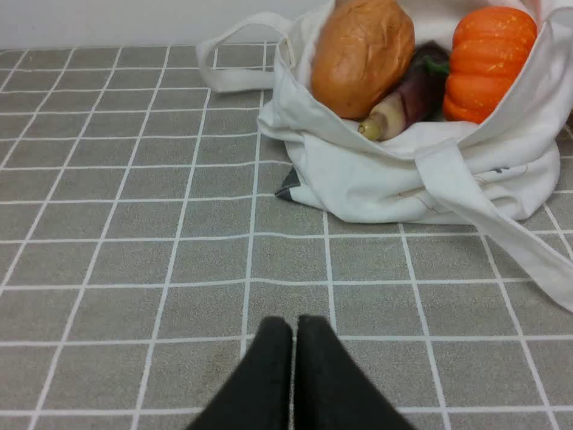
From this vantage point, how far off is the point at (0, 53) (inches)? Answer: 22.1
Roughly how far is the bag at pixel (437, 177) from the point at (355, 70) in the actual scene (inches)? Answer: 4.0
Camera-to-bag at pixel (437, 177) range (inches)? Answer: 11.8
